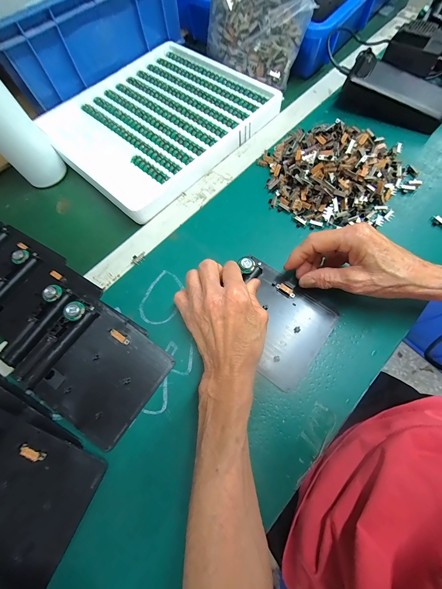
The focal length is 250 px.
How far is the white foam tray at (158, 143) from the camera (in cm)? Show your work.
Opposite edges: (88, 183), (229, 67)
Actual size: about 30.6 cm
Apparent size = sqrt((229 - 88)^2 + (183 - 67)^2) = 183 px
Depth = focal length * actual size / apparent size = 250 * 30.6 / 183 = 41.8 cm
